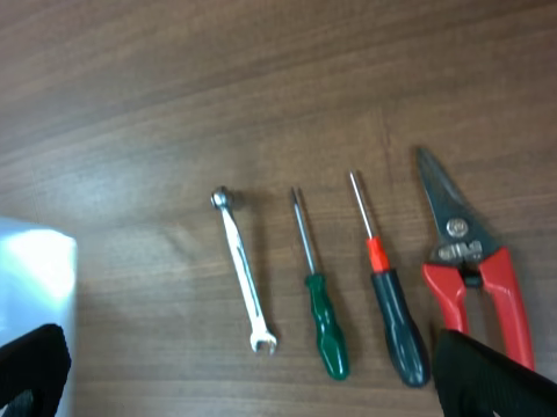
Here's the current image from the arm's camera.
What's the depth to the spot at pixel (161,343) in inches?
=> 12.1
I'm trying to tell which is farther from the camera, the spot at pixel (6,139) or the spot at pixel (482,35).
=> spot at pixel (6,139)
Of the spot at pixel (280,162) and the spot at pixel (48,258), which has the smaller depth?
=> spot at pixel (280,162)
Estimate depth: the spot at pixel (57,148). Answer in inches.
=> 13.6
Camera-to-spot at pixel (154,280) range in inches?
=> 12.3
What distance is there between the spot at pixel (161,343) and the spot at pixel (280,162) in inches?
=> 7.0
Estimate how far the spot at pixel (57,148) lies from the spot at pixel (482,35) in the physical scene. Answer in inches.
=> 14.4
